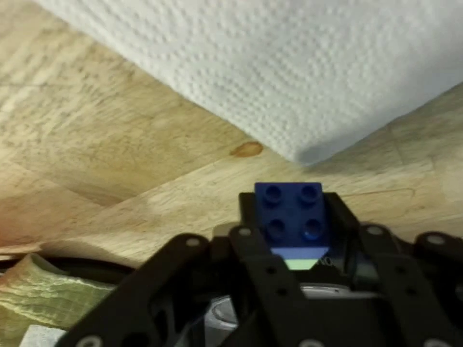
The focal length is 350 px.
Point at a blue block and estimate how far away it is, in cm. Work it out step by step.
Location: (291, 213)
Edge pixels: (291, 182), (291, 258)
Size in pixels = 258 - 182 = 76 px
Real size ≈ 3.5 cm
Distance from the camera = focal length × real size / size in pixels = 350 × 3.5 / 76 = 16.1 cm
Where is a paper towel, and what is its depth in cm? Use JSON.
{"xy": [308, 69], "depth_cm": 13.1}
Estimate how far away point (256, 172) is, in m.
0.200
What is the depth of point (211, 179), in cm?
20.5
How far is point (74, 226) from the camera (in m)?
0.248
